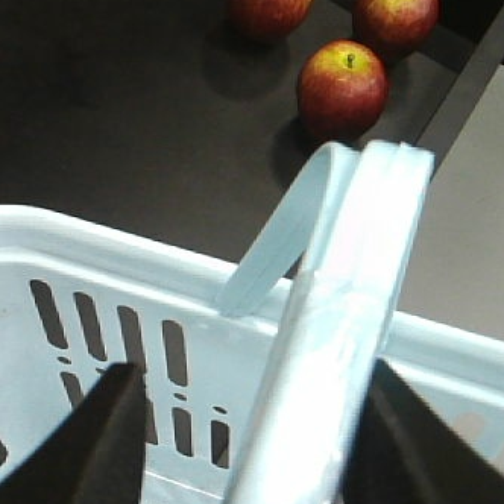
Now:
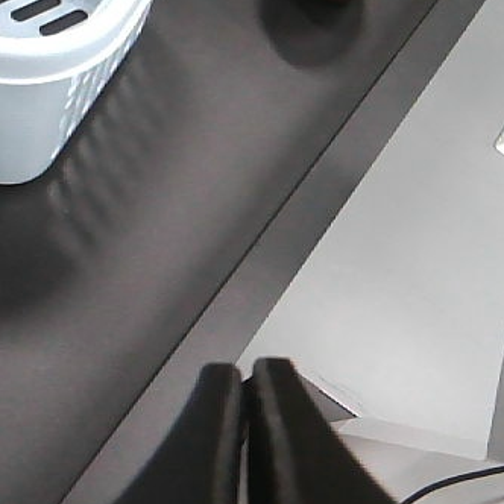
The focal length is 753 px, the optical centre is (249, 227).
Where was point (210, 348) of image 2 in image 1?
hidden
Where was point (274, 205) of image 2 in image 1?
hidden
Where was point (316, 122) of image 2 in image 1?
hidden
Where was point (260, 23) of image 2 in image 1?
[273, 175]
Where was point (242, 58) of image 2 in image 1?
[260, 207]
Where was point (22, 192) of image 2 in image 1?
hidden
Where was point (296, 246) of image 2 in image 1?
hidden
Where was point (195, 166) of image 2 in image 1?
hidden
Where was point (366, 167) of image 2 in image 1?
hidden
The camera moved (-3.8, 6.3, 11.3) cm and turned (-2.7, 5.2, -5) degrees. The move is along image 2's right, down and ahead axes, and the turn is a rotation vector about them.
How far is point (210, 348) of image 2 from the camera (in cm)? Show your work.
Same point in image 1: hidden, so can't triangulate
Estimated depth ≈ 32.3 cm
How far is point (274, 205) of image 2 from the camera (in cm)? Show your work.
Same point in image 1: hidden, so can't triangulate
Estimated depth ≈ 44.4 cm
